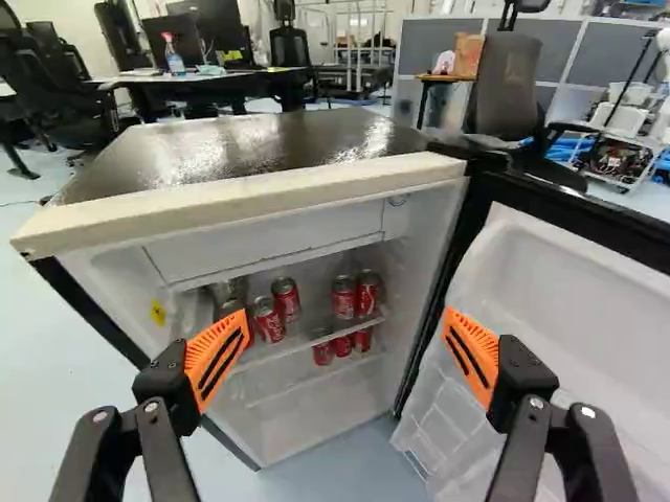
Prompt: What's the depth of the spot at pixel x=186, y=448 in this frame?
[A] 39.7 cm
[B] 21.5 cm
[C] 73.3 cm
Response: [C] 73.3 cm

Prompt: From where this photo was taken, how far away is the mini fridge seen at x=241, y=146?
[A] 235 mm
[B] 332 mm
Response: [B] 332 mm

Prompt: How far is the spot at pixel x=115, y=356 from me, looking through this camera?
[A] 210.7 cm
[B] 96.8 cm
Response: [B] 96.8 cm

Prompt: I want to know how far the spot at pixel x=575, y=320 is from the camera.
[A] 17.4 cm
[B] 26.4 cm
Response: [B] 26.4 cm

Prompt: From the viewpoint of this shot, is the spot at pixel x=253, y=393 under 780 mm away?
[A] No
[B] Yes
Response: [B] Yes

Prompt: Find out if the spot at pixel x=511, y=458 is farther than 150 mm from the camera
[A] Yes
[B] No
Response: [B] No

